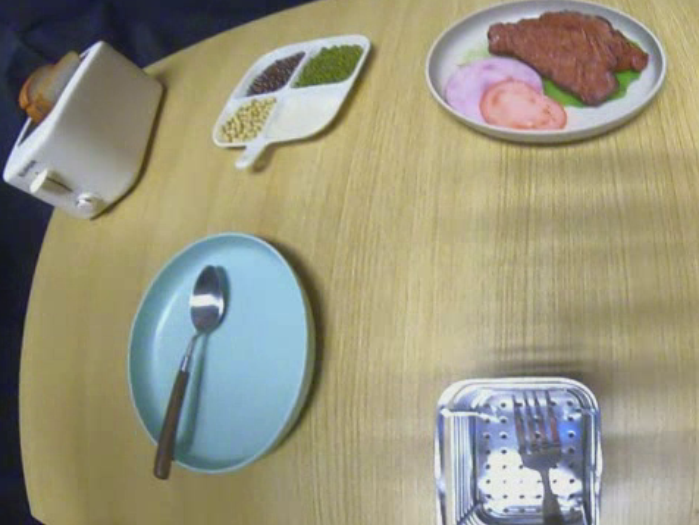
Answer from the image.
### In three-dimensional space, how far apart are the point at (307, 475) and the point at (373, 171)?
27.9 centimeters

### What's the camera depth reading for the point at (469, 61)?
40.2 centimeters

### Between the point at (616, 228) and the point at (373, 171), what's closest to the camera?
The point at (616, 228)

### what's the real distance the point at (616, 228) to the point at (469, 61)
23.0 centimeters

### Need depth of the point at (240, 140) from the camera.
47.3 centimeters

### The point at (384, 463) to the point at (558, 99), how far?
35.0 centimeters

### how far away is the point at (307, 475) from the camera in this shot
33.2 centimeters

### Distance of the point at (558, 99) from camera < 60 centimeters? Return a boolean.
True

